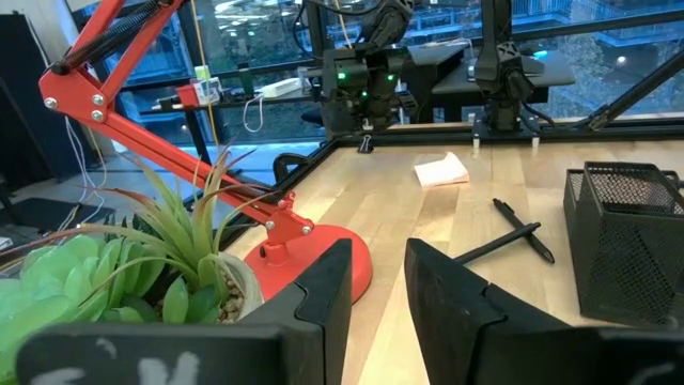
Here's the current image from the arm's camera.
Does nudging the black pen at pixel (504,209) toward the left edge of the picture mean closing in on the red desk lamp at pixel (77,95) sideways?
yes
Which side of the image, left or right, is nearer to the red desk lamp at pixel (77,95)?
left
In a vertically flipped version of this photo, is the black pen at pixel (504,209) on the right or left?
right
